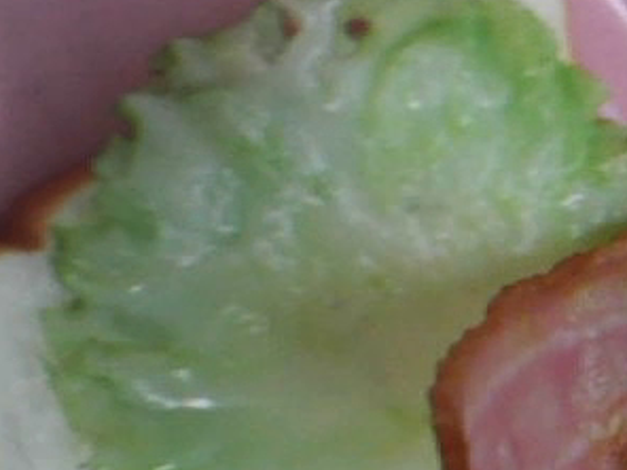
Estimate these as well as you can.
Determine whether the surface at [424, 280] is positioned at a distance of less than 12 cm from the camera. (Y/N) N
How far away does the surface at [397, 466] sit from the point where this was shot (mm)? The surface at [397, 466] sits 169 mm from the camera.
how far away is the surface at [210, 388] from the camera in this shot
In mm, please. In this image, the depth of the surface at [210, 388] is roughly 162 mm.
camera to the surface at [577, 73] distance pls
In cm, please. From where the picture was taken, the surface at [577, 73] is about 18.1 cm away.
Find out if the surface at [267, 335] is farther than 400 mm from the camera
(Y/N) N
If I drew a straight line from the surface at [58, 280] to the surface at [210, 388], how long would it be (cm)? As the crow flies, the surface at [58, 280] to the surface at [210, 388] is 2.7 cm.
